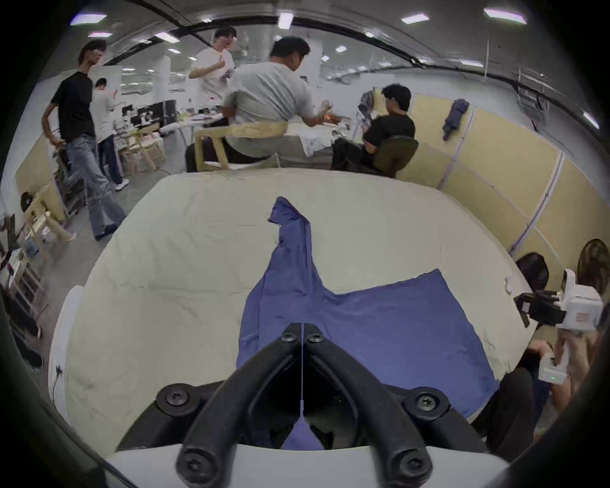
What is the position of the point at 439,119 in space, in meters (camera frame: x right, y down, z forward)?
(1.493, -1.396, 1.307)

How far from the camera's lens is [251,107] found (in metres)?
0.717

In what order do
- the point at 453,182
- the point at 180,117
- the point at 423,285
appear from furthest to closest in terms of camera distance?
1. the point at 453,182
2. the point at 180,117
3. the point at 423,285

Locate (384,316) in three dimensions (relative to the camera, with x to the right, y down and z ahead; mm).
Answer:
(177, 160, 357)

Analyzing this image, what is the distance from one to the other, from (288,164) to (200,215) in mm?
1486

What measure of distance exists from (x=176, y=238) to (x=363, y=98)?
329.7cm

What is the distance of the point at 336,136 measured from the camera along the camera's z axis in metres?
1.735

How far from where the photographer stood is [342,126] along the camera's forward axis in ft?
6.006

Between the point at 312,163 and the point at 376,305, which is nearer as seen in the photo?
the point at 376,305

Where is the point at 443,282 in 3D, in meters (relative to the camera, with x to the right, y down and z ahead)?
(0.422, 0.116, 0.443)

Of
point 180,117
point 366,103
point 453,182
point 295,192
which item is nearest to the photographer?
point 295,192

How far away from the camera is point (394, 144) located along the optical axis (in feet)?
3.887

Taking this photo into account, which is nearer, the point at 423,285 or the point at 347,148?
the point at 423,285

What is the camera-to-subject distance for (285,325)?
0.320m

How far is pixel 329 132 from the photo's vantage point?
189.6cm

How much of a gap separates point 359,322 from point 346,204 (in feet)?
1.520

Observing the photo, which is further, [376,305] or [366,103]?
[366,103]

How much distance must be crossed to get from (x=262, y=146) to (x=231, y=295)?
86.4cm

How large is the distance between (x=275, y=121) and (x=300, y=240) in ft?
2.497

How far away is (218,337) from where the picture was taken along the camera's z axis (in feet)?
0.933

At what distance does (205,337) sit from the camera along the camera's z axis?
0.912ft

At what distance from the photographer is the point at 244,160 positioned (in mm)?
937

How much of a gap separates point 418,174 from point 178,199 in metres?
2.314
